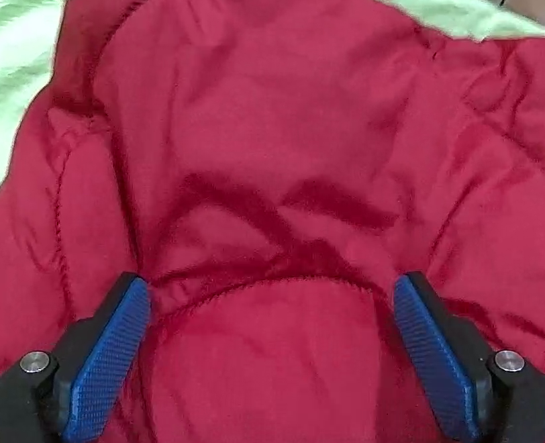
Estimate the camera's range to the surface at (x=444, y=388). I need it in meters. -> approx. 0.085 m
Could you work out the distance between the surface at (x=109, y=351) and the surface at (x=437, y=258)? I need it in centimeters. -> approx. 11.8 cm
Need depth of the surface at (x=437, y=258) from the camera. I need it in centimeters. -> approx. 15.1 cm
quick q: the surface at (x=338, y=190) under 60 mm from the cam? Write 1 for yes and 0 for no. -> 0
